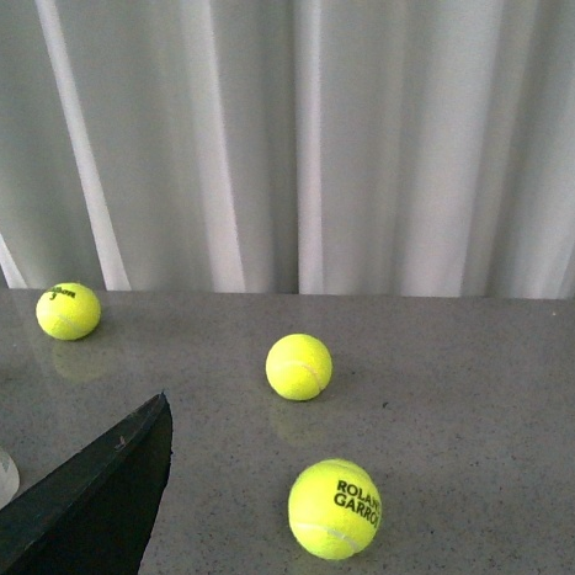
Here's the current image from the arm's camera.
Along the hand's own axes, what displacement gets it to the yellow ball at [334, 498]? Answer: 0.4 cm left, then 21.2 cm down, then 14.5 cm forward
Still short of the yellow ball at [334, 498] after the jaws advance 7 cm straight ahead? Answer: yep
